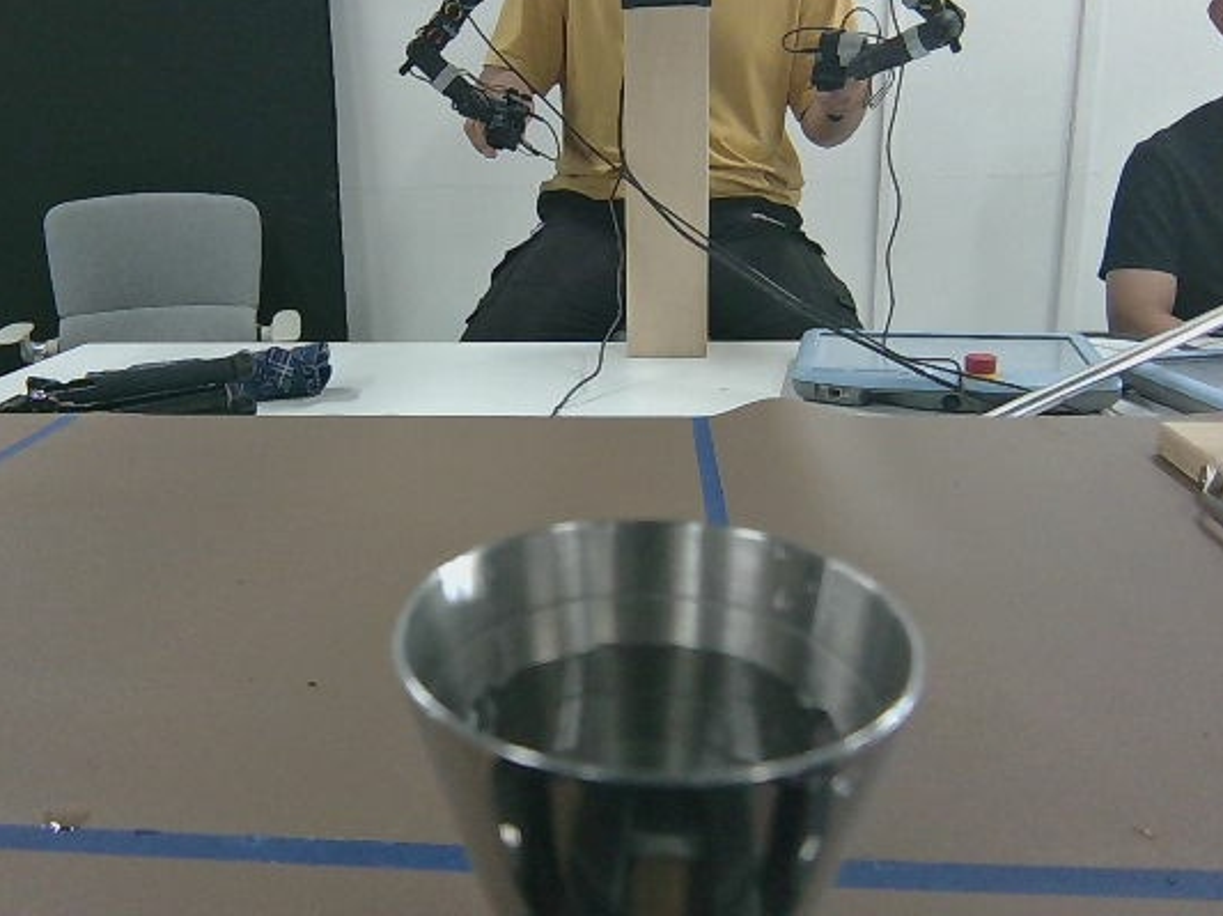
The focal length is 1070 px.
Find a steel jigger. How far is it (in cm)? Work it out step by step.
Pixel: (595, 777)
Endpoints: (418, 718), (905, 718)
Size in pixels = 905 − 418 = 487 px
Real size ≈ 8.8 cm
Depth = focal length × real size / size in pixels = 1070 × 8.8 / 487 = 19.3 cm
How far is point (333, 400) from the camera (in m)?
1.100
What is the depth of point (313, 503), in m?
0.523
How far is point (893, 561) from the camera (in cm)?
44.1
